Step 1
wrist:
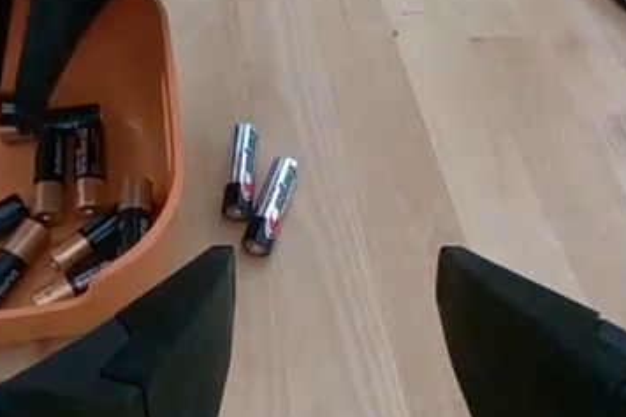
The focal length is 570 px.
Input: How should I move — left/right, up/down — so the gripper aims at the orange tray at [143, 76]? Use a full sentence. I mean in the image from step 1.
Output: To center the orange tray at [143, 76] on the tool axis, the gripper moves 0.078 m left and 0.001 m up.
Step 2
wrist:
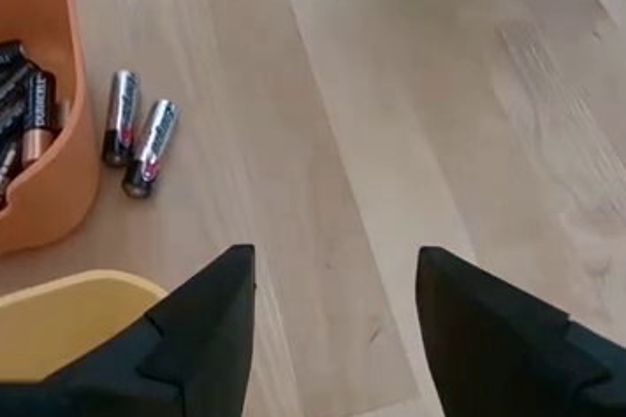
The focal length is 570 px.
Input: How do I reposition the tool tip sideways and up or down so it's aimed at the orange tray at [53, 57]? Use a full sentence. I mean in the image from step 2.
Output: To line the gripper up with the orange tray at [53, 57], it should move 0.134 m left and 0.004 m up.
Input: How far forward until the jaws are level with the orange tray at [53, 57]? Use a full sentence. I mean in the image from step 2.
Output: For the fingertips to be even with the orange tray at [53, 57], the arm must advance 0.203 m.
